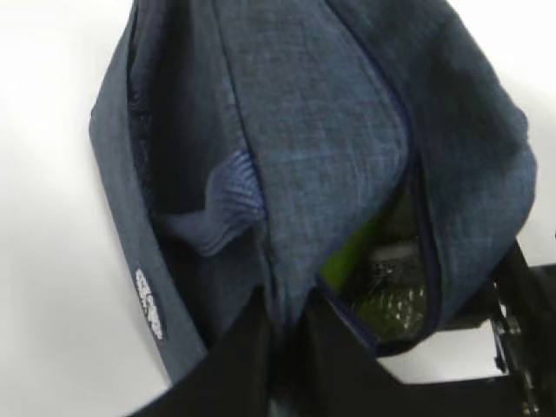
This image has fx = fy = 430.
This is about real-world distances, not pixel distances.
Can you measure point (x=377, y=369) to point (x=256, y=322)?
Approx. 3 cm.
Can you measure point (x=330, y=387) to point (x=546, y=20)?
Approx. 47 cm.
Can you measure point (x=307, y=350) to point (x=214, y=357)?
Approx. 2 cm.
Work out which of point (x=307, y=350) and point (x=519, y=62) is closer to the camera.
Point (x=307, y=350).
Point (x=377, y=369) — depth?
Approx. 8 cm.
